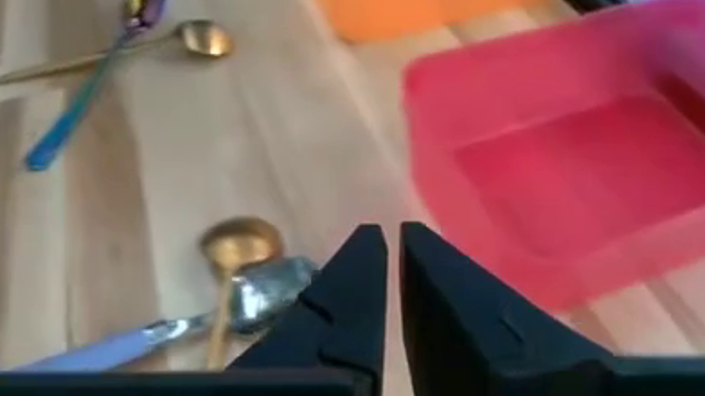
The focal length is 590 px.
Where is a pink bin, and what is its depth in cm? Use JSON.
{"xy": [632, 137], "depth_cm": 33.7}
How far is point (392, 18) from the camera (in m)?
0.40
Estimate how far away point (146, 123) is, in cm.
36.7
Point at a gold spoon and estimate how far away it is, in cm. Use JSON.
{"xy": [240, 243], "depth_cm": 29.4}
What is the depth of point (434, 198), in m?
0.29
